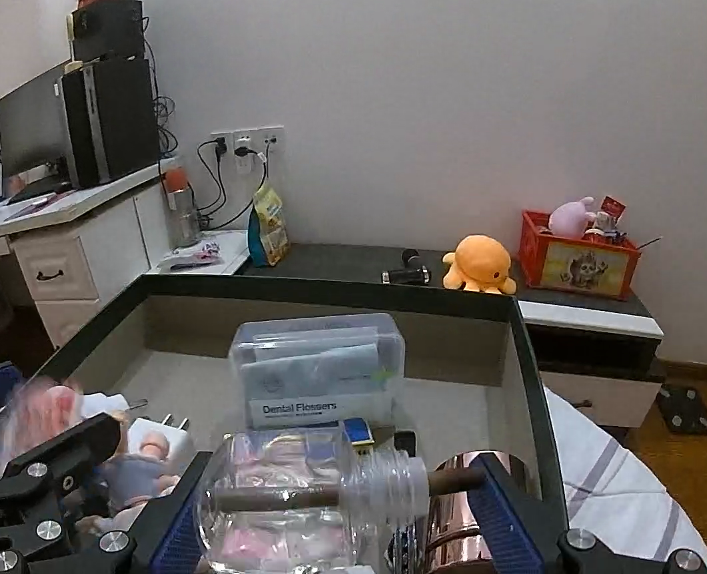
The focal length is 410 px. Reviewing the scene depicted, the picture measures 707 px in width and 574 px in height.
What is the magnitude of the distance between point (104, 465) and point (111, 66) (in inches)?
46.99

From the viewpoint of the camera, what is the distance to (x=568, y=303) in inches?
38.34

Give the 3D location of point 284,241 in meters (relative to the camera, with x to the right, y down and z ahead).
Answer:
(-0.214, -0.145, 1.269)

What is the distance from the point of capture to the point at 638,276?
1.177 metres

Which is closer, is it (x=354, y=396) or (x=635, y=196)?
(x=354, y=396)

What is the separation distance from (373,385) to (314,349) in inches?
1.41

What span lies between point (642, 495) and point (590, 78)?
3.947 ft

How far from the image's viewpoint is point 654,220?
1082 mm

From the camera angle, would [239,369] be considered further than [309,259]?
No

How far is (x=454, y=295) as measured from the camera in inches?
10.30

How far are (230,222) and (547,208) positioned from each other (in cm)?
101.4

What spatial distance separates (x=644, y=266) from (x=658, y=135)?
1.489 ft

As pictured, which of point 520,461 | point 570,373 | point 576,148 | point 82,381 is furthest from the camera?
point 576,148

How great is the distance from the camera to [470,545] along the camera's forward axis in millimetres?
119

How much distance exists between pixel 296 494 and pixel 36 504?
0.257 ft

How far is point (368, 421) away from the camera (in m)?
0.209

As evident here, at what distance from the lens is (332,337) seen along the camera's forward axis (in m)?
0.212

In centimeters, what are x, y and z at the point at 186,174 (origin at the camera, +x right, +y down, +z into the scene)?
(-55.6, -39.9, 128.1)

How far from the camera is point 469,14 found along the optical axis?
37.13 inches

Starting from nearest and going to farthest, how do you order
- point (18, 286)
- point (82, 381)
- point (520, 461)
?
point (520, 461)
point (82, 381)
point (18, 286)

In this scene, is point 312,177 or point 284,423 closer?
point 284,423

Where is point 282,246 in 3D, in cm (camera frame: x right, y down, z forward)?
(-21.5, -12.9, 125.4)

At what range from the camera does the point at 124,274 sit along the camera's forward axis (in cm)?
102.9
